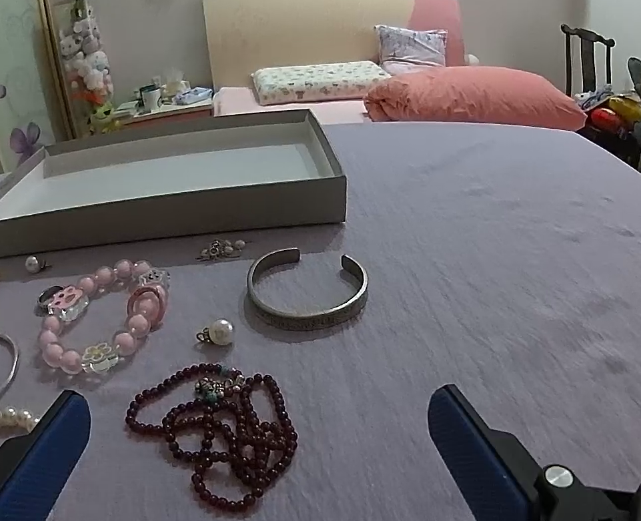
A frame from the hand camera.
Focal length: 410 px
**Pick the nearer of pixel (251, 103) and pixel (149, 200).**
pixel (149, 200)

**Check whether the distance from the camera to pixel (522, 315) exceeds 10 centimeters. (yes/no)**
yes

**Say how far pixel (251, 103) is from pixel (481, 383). Report lengths in centimetres. Just the number.**
182

**Please give distance of pixel (539, 288) from pixel (13, 457). Report lengths in centimetres. Just the number.**
26

**What distance separates pixel (149, 200) from pixel (522, 315)? Report lengths in centimetres. Just the number.**
24

**Please report the distance between the lens and pixel (13, 457). Report lengths in centimetres. Just the number.**
6

**How far back from the lens is pixel (539, 288)? Report lengths in centimetres. Just the number.**
22

**which one is more distant pixel (251, 135) or pixel (481, 383)**
pixel (251, 135)

